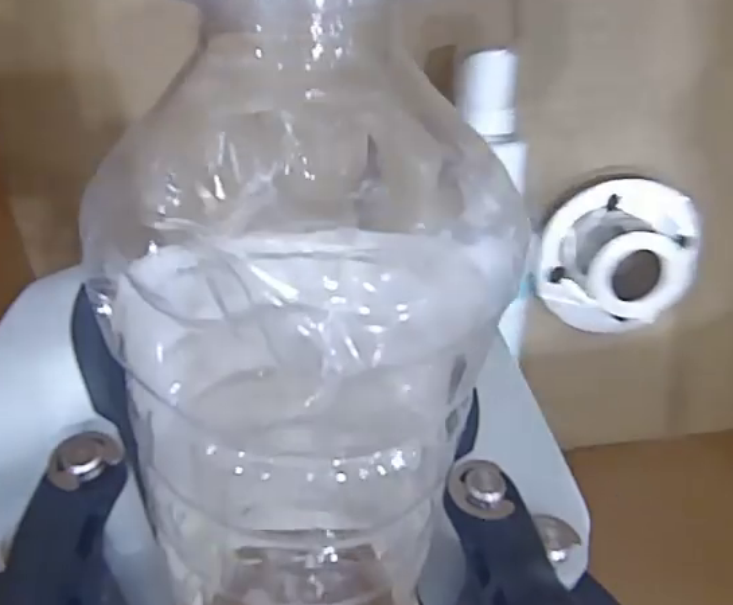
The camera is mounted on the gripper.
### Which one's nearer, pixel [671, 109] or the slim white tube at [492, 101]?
slim white tube at [492, 101]

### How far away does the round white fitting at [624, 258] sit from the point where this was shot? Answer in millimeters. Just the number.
219

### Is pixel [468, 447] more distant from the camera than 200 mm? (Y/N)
N

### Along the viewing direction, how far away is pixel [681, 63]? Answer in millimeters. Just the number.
214

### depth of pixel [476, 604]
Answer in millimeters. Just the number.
80

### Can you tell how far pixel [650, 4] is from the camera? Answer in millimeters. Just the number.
206

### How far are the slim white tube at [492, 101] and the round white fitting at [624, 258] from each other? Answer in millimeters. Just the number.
71

